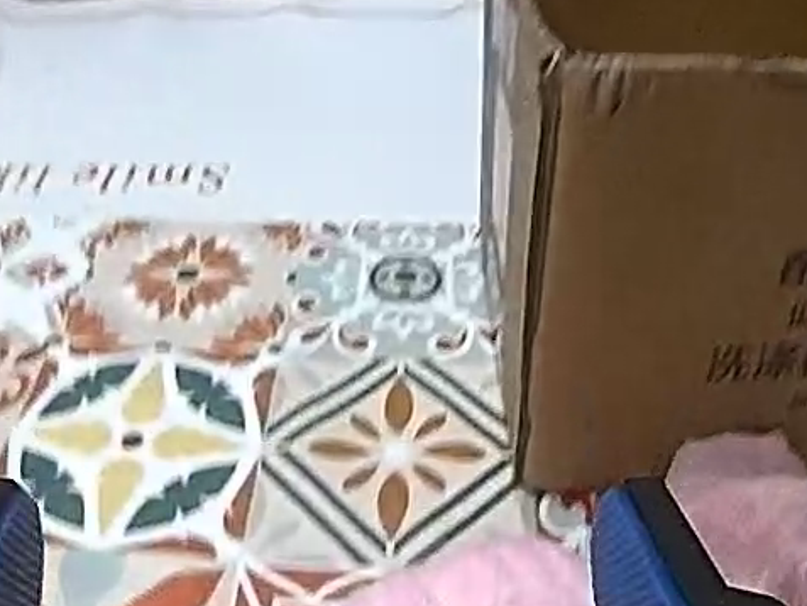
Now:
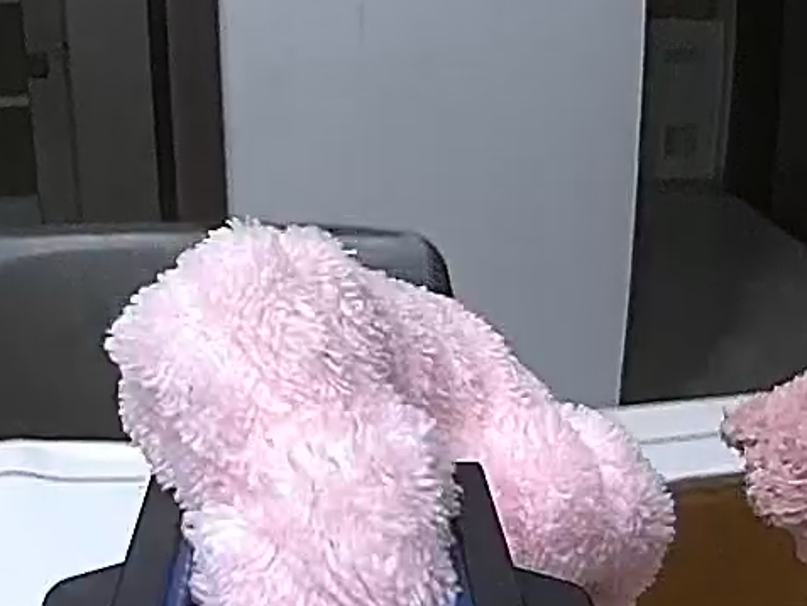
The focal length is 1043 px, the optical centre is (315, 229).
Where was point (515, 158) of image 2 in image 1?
out of view
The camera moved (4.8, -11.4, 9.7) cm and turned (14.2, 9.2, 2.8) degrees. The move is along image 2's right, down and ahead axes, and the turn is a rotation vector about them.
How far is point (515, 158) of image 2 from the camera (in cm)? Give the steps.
Match in image 1: out of view, so can't triangulate
Estimated depth ≈ 143.9 cm
